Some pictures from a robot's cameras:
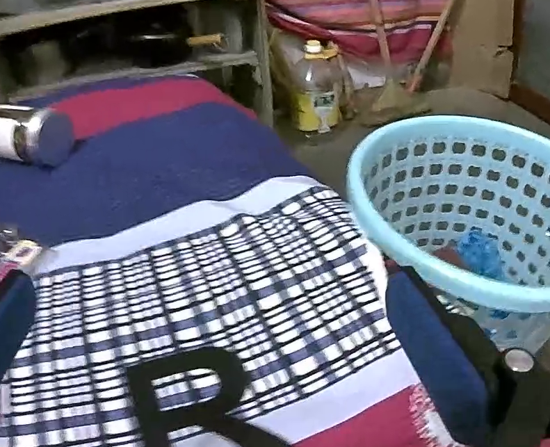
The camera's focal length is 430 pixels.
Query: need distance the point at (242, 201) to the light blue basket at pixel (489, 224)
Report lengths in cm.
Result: About 29.9 cm
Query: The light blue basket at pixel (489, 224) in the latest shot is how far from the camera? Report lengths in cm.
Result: About 45.3 cm
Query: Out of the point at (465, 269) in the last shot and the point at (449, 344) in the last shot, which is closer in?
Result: The point at (449, 344) in the last shot
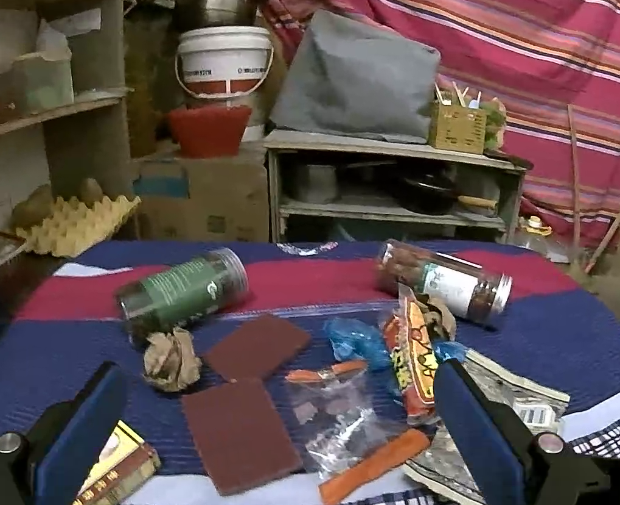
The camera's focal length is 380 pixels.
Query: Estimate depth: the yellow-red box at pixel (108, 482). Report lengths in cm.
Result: About 17.8 cm
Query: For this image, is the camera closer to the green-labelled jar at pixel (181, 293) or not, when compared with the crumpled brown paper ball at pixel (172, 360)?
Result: Nope
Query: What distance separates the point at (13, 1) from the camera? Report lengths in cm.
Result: About 49.2 cm
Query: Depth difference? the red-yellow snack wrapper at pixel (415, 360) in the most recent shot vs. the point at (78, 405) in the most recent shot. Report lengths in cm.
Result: About 20.4 cm
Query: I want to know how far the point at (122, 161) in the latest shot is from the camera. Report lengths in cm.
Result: About 84.5 cm
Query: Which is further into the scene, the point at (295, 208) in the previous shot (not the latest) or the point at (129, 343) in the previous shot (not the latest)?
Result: The point at (295, 208) in the previous shot (not the latest)
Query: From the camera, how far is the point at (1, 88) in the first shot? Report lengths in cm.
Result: About 93.0 cm
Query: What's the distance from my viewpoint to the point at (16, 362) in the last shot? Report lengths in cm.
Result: About 27.6 cm
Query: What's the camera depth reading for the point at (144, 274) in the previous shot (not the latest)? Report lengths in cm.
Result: About 27.6 cm
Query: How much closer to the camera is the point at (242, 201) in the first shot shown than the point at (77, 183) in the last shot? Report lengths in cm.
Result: 52.8 cm
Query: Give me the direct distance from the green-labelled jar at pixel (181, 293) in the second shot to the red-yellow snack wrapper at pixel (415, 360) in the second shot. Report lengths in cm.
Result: About 21.5 cm
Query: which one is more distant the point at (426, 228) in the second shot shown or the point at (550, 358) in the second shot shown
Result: The point at (426, 228) in the second shot shown
